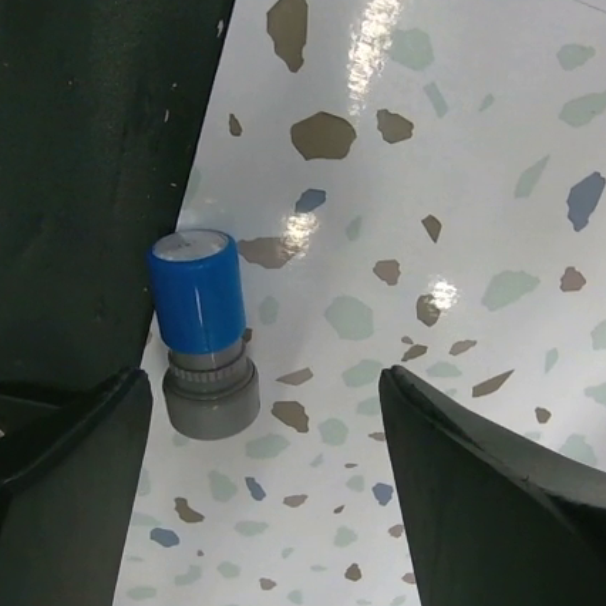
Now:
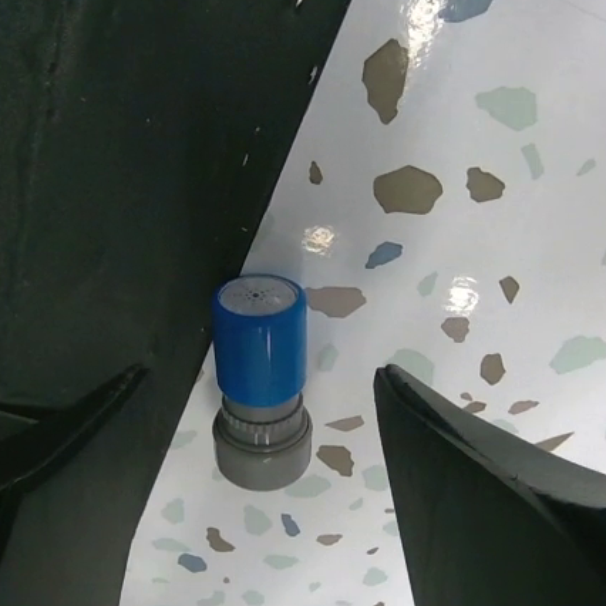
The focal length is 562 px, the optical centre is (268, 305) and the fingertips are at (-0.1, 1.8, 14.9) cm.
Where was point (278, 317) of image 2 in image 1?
[209, 260]
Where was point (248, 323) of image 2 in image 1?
[180, 270]
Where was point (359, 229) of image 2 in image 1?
[282, 178]
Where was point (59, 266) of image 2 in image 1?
[0, 234]
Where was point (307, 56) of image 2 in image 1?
[213, 10]
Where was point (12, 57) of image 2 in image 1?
out of view
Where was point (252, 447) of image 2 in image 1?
[200, 395]
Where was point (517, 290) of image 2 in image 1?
[439, 229]
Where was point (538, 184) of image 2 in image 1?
[444, 122]
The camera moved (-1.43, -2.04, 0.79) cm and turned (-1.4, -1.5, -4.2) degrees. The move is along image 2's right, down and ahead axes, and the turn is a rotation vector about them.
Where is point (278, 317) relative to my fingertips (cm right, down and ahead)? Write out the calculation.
In image 1: (209, 260)
Lens distortion: small
With the camera's turn undone = (209, 260) rotated by (1.4, 1.5, 4.2) degrees = (228, 243)
Parallax in y = 243 - 317 = -74 px
Pixels from centre = 243 - 305 = -62 px
Depth = (focal length × move down - pixels from centre × move ahead) / parallax = (562 × (-2.04) - (-62) × 0.79) / (-74) = (-1146.48 - (-48.98)) / (-74) = -1097.5 / (-74) = 14.8 cm
Right of the camera = (x - centre x) × depth / focal length = (278 - 268) × 14.8 / 562 = 0.3 cm
Down from the camera = (y - centre y) × depth / focal length = (317 - 305) × 14.8 / 562 = 0.3 cm
Offset = (right, down, depth) - fingertips = (0.3, 0.3, 14.8) - (-0.1, 1.8, 14.9) = (0.4, -1.5, -0.1) cm
Between the fingers? maybe
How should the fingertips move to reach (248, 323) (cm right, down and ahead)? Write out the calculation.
In image 1: (180, 270)
Lens distortion: small
With the camera's turn undone = (180, 270) rotated by (1.4, 1.5, 4.2) degrees = (198, 251)
Parallax in y = 251 - 323 = -72 px
Pixels from centre = 251 - 305 = -54 px
Depth = (focal length × move down - pixels from centre × move ahead) / parallax = (562 × (-2.04) - (-54) × 0.79) / (-72) = (-1146.48 - (-42.66)) / (-72) = -1103.82 / (-72) = 15.3 cm
Right of the camera = (x - centre x) × depth / focal length = (248 - 268) × 15.3 / 562 = -0.5 cm
Down from the camera = (y - centre y) × depth / focal length = (323 - 305) × 15.3 / 562 = 0.5 cm
Offset = (right, down, depth) - fingertips = (-0.5, 0.5, 15.3) - (-0.1, 1.8, 14.9) = (-0.4, -1.3, 0.4) cm
Between the fingers? maybe
